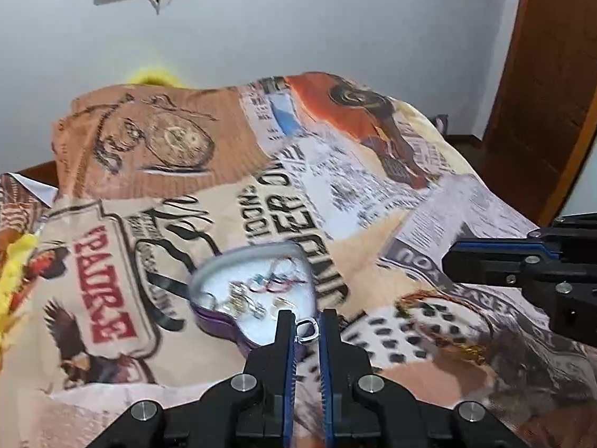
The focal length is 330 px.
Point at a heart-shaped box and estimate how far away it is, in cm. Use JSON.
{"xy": [255, 292], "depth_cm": 24.5}
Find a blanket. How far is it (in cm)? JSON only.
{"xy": [441, 214], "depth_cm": 36.0}
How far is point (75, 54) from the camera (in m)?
0.89
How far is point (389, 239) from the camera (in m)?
0.29
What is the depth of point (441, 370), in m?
0.19
